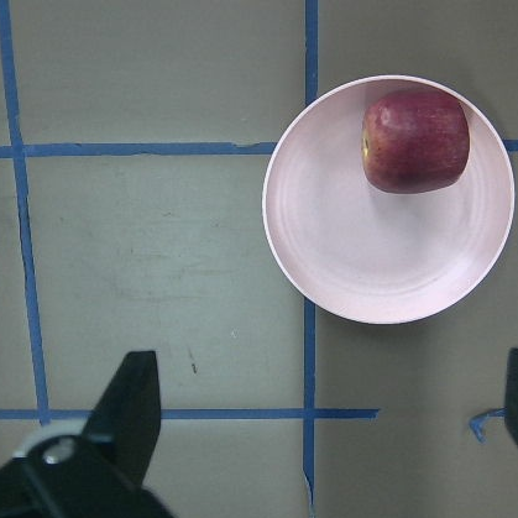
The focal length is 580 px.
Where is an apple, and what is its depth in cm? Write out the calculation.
Position in the image: (416, 131)
Edges: (362, 140), (469, 140)
Span in pixels = 469 - 362 = 107 px
Physical span ≈ 7.2 cm
Depth = focal length × physical span / span in pixels = 580 × 7.2 / 107 = 39.0 cm
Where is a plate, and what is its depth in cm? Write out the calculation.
Position in the image: (376, 257)
Edges: (262, 199), (513, 199)
Span in pixels = 513 - 262 = 251 px
Physical span ≈ 19.5 cm
Depth = focal length × physical span / span in pixels = 580 × 19.5 / 251 = 45.1 cm
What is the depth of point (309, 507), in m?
0.536
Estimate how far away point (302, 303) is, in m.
0.495
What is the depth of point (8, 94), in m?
0.459
